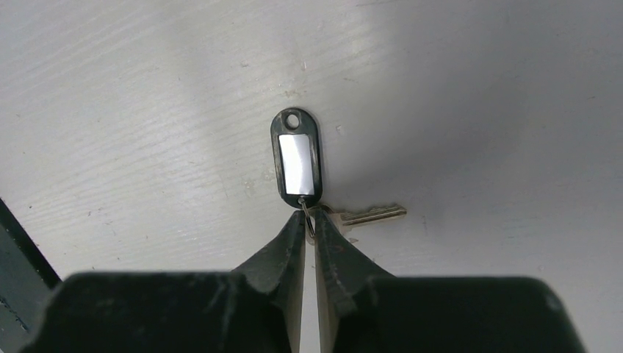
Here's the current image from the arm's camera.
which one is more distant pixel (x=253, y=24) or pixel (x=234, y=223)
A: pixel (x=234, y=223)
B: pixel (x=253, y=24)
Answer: A
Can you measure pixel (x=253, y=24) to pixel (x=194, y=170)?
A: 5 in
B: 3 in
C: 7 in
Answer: B
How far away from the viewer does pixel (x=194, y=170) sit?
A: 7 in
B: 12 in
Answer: A
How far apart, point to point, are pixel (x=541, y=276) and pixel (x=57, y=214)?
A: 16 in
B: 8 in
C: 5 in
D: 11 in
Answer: D
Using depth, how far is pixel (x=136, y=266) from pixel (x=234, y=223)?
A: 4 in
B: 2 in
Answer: A
